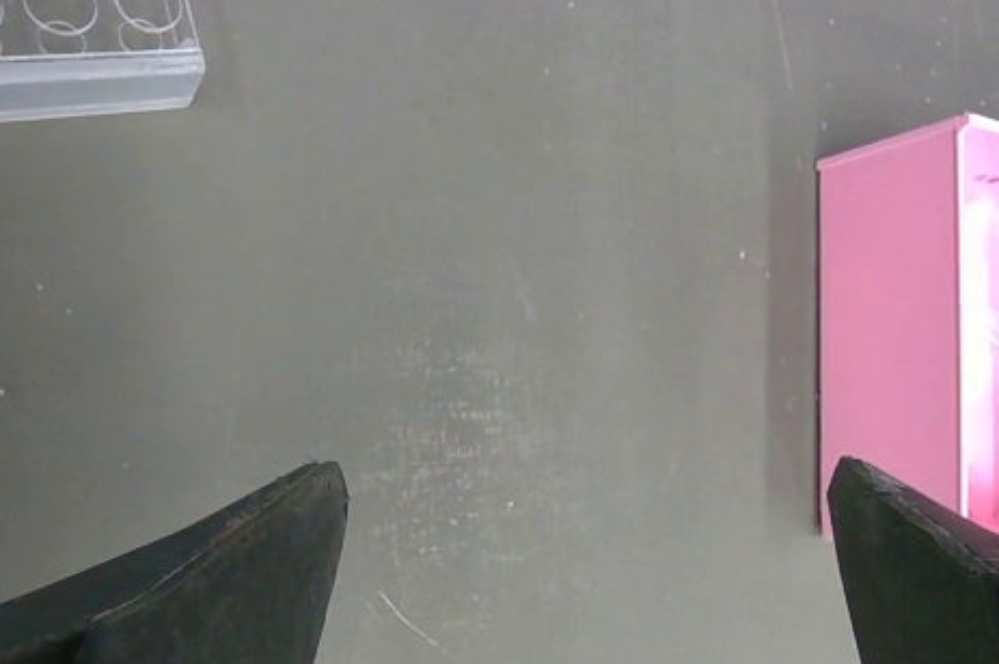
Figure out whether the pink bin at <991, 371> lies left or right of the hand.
right
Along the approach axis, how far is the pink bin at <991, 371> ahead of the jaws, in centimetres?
19.8 cm
